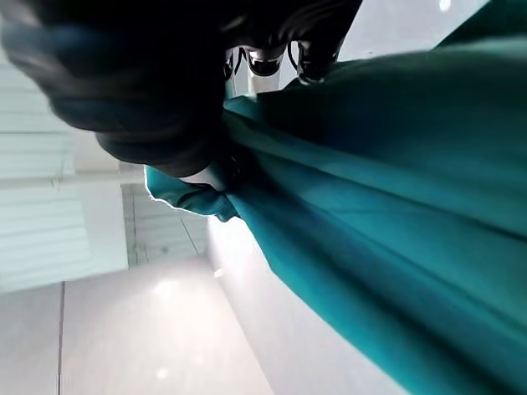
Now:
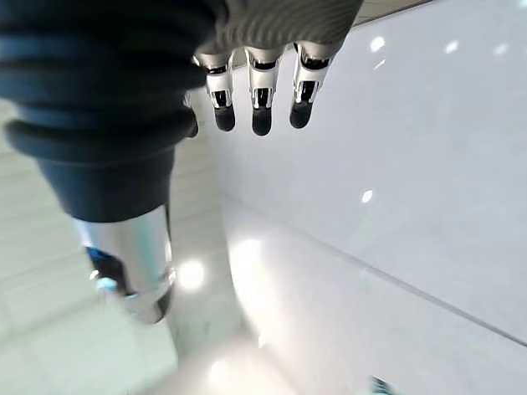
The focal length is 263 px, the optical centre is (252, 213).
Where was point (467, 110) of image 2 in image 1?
out of view
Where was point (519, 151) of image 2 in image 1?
out of view
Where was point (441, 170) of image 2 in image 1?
out of view
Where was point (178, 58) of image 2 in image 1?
on the gripper
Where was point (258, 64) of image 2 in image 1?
moved
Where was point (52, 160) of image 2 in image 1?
on the gripper
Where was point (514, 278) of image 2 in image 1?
out of view
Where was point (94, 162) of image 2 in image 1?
on the gripper
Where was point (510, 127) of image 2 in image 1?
out of view
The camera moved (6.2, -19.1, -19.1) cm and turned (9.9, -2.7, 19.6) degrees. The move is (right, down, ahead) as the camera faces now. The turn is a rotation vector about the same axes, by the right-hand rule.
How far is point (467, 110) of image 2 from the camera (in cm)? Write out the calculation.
Match in image 1: out of view, so can't triangulate
Depth: about 53.2 cm
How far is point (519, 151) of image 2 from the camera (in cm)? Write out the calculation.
Match in image 1: out of view, so can't triangulate
Depth: about 47.1 cm
